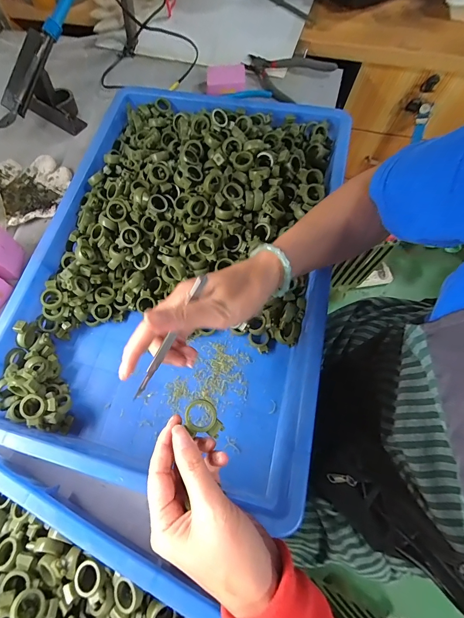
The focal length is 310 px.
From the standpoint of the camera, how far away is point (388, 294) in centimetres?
133.2

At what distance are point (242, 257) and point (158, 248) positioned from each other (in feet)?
0.369

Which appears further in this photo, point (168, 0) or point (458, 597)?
point (168, 0)

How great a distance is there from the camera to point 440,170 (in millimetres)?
297

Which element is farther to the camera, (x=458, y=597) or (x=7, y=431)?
(x=458, y=597)

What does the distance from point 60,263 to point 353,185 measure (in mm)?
373

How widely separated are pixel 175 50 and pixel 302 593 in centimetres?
87.7

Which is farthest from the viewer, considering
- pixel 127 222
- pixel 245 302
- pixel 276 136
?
pixel 276 136

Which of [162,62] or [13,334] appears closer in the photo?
[13,334]

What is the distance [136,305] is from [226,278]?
0.192 m

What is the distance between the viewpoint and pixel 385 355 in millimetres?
442

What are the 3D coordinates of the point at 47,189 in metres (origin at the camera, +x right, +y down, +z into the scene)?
(-0.330, -0.210, 0.502)

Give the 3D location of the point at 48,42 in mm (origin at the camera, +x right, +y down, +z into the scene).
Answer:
(-324, -464, 501)

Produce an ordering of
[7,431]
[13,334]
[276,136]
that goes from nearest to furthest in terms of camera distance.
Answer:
[7,431] < [13,334] < [276,136]

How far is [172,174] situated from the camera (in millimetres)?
412

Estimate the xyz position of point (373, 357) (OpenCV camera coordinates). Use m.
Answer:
(0.188, 0.069, 0.456)

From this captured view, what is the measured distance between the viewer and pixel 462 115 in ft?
2.593

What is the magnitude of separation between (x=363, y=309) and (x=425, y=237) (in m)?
0.223

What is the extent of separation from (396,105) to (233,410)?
0.812 m

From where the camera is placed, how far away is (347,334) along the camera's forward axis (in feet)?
1.674

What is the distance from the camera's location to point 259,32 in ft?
2.383

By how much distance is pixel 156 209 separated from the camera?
1.283 ft

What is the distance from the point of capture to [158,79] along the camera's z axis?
700 millimetres
